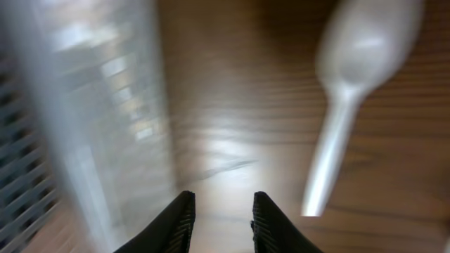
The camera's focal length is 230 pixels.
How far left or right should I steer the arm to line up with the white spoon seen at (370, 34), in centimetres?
right 8.5
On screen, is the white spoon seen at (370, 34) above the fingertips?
yes
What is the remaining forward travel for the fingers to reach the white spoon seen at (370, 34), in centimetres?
6.9
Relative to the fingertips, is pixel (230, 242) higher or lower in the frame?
lower
